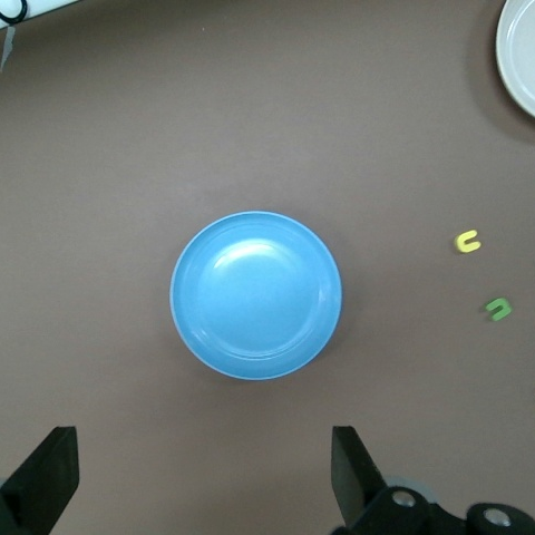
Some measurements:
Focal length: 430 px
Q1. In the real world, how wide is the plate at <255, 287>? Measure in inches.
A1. 7.8 inches

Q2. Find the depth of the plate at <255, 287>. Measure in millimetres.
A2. 521 millimetres

